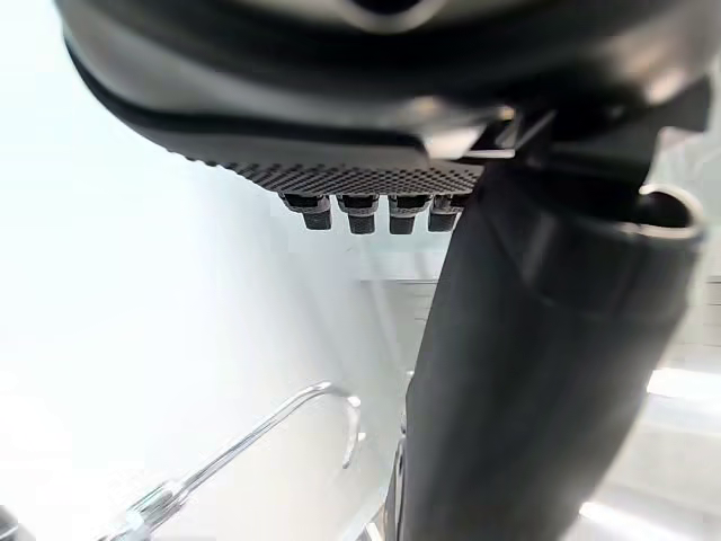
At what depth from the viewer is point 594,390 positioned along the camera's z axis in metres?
0.05

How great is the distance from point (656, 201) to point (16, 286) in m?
0.91

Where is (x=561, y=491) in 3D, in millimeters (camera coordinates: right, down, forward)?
(34, 38, 62)

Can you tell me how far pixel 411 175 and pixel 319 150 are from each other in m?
0.02

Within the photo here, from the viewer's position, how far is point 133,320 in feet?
2.48

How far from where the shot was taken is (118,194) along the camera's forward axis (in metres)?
0.75

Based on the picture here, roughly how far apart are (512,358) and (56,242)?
899 millimetres

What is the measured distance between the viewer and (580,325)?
0.05 meters

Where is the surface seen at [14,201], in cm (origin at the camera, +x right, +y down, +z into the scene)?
(-67.9, -16.2, 61.7)

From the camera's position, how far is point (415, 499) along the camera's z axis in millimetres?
84

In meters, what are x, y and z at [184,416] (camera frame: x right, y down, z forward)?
(-0.466, 0.314, 0.820)

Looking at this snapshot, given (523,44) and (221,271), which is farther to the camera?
(221,271)

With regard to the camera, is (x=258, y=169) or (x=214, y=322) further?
(x=214, y=322)

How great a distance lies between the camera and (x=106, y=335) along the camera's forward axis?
28.16 inches

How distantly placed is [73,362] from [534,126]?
0.90m

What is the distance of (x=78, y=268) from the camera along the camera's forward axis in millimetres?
686

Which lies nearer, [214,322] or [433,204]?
[433,204]

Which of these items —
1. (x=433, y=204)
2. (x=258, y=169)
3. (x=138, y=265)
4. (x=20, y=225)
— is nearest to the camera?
(x=258, y=169)

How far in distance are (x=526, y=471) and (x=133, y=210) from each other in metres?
0.94

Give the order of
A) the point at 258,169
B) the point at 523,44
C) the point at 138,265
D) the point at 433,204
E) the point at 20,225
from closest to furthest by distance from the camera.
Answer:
the point at 523,44
the point at 258,169
the point at 433,204
the point at 20,225
the point at 138,265

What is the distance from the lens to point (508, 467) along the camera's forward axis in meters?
0.06

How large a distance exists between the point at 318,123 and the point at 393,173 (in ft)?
0.07

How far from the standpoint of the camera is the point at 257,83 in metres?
0.04
